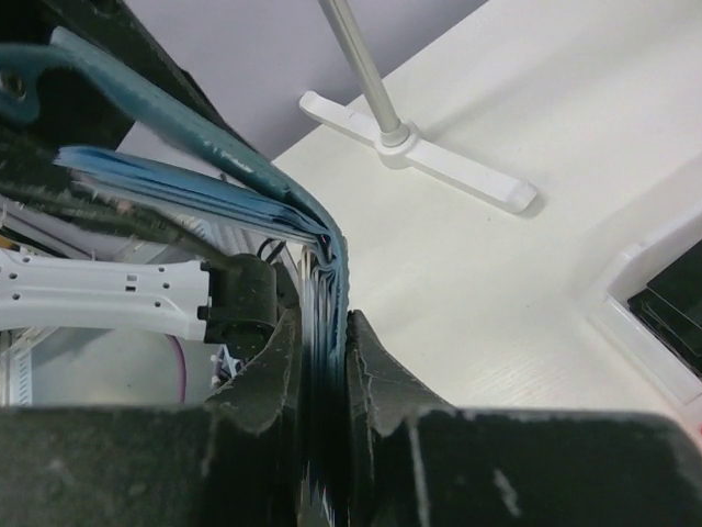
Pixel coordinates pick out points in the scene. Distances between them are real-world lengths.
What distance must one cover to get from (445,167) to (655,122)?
0.680 feet

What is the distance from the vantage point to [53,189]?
131 millimetres

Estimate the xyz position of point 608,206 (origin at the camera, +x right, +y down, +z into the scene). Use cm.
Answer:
(24.8, -5.5, 46.5)

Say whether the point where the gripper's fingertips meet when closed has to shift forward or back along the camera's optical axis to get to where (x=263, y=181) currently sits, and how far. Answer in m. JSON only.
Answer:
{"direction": "back", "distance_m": 0.040}

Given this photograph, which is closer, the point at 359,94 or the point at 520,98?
the point at 520,98

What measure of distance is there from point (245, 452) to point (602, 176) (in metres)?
0.52

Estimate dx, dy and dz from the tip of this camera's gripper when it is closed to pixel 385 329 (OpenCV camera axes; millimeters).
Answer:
(44, 53, 358)

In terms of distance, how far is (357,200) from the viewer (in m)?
0.60

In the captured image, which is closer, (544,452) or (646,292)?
(544,452)

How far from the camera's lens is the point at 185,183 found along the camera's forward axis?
11.1 centimetres

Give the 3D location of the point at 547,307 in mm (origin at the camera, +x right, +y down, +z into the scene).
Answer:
(183, 41, 449)

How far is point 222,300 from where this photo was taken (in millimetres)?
419

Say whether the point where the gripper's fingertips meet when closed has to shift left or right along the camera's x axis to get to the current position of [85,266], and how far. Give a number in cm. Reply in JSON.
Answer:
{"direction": "left", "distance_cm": 21.5}

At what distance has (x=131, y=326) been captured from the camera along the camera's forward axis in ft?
1.30

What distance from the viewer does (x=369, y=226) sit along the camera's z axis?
0.57 metres

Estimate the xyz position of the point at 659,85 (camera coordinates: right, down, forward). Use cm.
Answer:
(31.7, -18.3, 49.7)

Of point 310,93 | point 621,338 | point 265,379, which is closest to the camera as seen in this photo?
point 265,379

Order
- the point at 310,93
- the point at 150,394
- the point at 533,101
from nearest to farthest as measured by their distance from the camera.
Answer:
the point at 533,101 → the point at 150,394 → the point at 310,93

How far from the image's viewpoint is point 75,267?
0.38 meters

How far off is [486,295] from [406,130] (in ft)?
0.73

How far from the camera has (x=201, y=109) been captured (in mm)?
143

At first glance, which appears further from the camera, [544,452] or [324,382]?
[324,382]

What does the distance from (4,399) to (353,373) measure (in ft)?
2.79

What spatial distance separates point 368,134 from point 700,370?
422 mm

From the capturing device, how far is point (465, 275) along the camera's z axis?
0.50 meters

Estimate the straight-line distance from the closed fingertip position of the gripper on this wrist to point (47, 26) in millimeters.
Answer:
113

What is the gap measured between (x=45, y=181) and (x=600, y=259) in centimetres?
45.0
